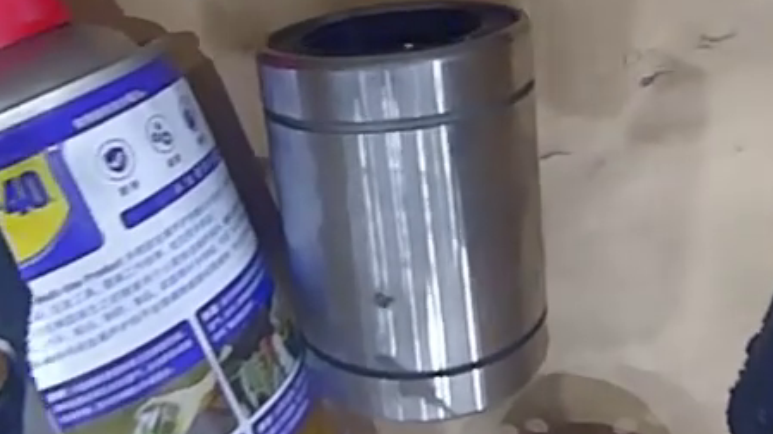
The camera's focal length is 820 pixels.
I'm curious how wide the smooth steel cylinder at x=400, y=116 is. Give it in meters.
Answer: 0.046 m
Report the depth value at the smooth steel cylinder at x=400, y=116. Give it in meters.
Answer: 0.132 m
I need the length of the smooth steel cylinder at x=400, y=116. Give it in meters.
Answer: 0.079 m
